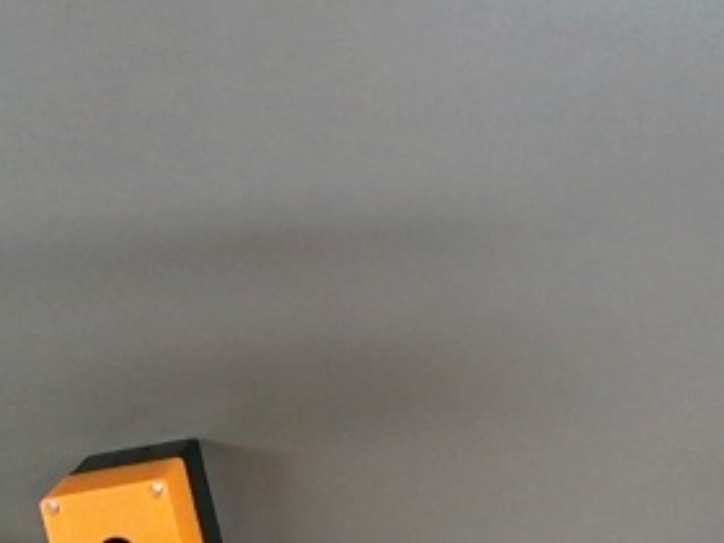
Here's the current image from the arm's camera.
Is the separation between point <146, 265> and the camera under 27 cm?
No

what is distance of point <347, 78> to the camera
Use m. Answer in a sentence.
In camera coordinates, point <347, 78> has a depth of 0.564 m.

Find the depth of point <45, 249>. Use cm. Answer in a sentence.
Point <45, 249> is at a depth of 60.8 cm.

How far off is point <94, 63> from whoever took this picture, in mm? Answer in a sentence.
From the lens, point <94, 63> is about 582 mm away.

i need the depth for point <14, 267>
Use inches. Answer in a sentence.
The distance from the camera to point <14, 267> is 24.1 in.

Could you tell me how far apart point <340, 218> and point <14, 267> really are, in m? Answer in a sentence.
The direct distance between point <340, 218> and point <14, 267> works out to 0.195 m.

